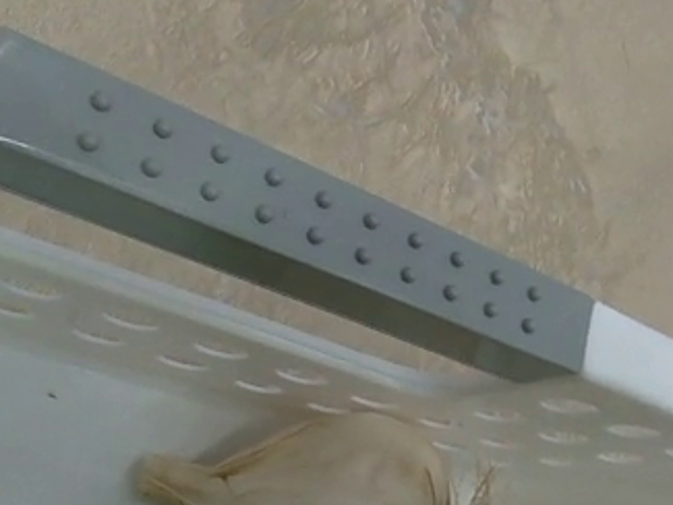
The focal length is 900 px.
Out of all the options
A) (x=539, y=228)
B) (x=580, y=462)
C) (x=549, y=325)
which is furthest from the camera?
(x=539, y=228)

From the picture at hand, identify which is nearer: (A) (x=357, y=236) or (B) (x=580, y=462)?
(A) (x=357, y=236)

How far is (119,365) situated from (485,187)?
107mm

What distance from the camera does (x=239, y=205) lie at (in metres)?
0.09

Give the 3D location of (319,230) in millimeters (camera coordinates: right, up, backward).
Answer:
(-2, 2, -99)

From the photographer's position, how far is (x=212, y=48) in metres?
0.19

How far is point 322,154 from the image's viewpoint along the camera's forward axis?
202 mm

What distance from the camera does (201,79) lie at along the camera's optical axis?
7.50 inches

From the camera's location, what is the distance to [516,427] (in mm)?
152

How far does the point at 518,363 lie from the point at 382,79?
0.11 m

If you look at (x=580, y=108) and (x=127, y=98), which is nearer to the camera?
(x=127, y=98)

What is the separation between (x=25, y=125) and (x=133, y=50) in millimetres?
104

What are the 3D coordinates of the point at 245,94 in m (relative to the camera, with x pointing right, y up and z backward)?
(-0.019, 0.033, -0.195)

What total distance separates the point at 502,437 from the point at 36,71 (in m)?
0.11

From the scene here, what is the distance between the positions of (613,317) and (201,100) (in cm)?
10.3

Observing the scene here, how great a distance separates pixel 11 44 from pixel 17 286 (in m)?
0.05

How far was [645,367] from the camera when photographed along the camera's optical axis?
0.404 feet

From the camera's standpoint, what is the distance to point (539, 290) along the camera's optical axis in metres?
0.11

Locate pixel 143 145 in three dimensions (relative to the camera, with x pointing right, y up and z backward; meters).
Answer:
(-0.019, 0.010, -0.090)

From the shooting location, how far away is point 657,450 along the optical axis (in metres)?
0.15

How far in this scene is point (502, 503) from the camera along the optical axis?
194 mm

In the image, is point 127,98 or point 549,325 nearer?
point 127,98

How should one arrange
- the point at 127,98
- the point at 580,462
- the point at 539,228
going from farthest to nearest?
the point at 539,228 → the point at 580,462 → the point at 127,98
